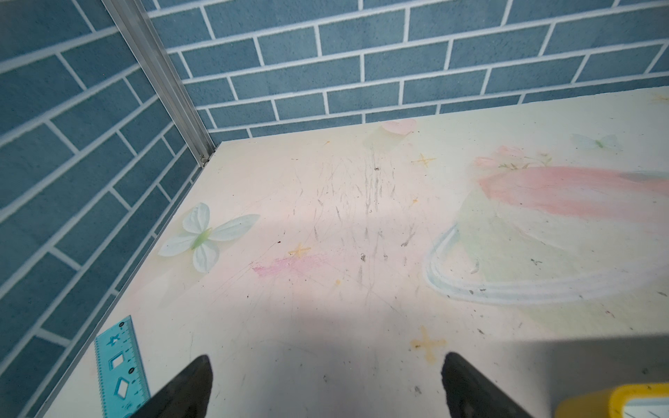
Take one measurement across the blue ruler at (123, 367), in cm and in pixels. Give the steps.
Physical size ≈ 3.7 cm
Edge pixels: (98, 374), (142, 363)
Size in pixels = √((142 - 98)² + (374 - 363)²) = 45 px
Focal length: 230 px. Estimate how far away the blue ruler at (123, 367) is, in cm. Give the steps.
Distance = focal length · physical size / size in pixels = 230 · 3.7 / 45 = 18.9 cm
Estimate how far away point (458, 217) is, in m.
0.234
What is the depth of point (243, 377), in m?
0.170
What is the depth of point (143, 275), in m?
0.253
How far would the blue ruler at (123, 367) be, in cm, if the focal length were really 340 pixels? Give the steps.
Distance = focal length · physical size / size in pixels = 340 · 3.7 / 45 = 28.0 cm
